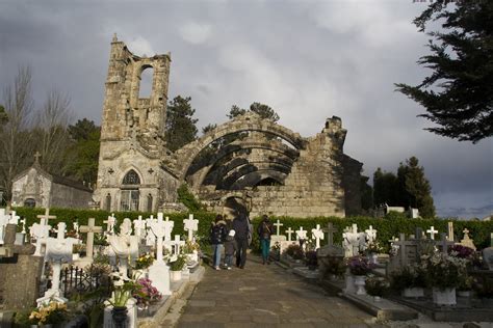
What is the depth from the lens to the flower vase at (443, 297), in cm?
616.4
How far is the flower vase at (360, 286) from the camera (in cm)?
759.4
